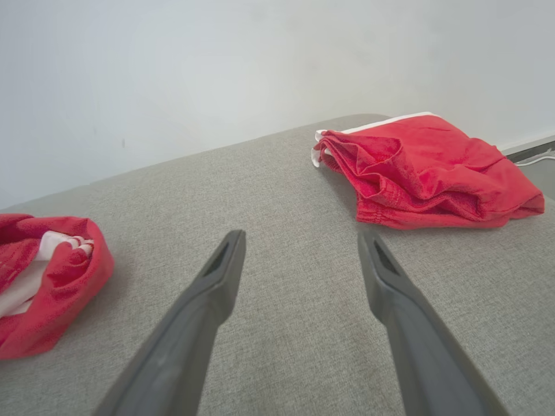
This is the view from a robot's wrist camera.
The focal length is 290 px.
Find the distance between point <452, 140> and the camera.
~24.6 cm
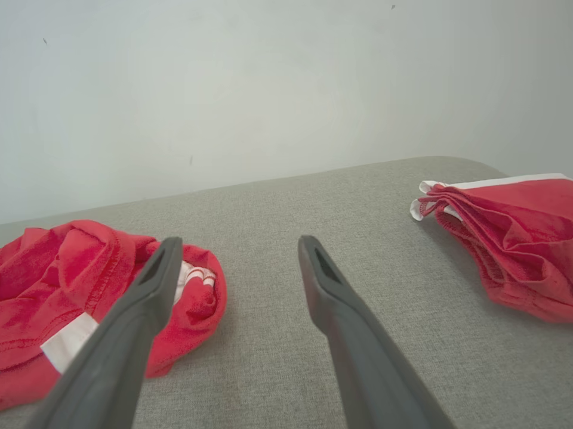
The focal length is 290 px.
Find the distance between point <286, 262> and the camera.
~26.1 cm
